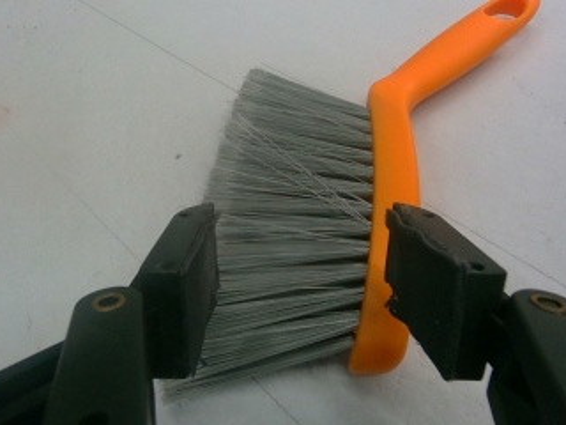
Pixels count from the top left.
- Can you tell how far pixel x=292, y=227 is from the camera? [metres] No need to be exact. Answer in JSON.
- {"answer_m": 0.14}
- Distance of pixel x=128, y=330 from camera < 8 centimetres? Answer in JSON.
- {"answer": true}
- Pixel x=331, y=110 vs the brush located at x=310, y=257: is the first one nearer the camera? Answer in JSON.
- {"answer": false}
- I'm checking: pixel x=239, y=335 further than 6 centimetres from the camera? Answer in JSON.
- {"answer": true}
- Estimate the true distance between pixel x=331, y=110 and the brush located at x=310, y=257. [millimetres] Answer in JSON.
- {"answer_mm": 79}
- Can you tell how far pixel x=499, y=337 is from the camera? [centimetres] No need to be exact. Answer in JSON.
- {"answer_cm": 7}
